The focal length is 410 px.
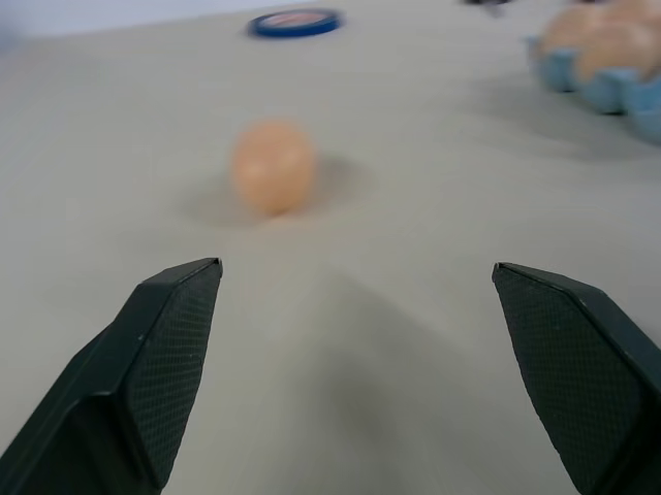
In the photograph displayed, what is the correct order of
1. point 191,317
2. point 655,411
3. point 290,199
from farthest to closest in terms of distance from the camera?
point 290,199, point 191,317, point 655,411

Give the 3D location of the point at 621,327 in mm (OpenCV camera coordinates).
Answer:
(48, 13, 66)

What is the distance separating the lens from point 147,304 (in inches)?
2.74

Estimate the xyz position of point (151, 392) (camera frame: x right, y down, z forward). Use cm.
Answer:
(-2.8, 2.3, 6.4)

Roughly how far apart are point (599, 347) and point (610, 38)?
0.25 meters

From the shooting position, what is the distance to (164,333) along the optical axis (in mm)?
68

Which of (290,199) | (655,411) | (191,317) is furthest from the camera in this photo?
(290,199)

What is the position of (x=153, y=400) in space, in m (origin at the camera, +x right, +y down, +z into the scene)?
(-0.028, 0.024, 0.064)

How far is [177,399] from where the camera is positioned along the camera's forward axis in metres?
0.07

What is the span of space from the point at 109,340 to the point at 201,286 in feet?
0.09

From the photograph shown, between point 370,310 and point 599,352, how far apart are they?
9.6 cm

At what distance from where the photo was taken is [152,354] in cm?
6.4

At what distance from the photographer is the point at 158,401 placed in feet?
0.22

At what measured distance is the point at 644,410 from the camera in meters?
0.06

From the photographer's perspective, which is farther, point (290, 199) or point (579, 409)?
point (290, 199)

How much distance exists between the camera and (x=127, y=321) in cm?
6.6

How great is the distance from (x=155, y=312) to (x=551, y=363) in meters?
0.07

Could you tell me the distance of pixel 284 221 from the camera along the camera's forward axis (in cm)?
21.9

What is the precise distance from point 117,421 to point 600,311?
7.9cm

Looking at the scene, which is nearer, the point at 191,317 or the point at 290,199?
the point at 191,317

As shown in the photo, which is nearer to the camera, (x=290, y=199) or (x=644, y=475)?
(x=644, y=475)

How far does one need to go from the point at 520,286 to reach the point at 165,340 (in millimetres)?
74

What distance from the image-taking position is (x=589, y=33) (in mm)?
263
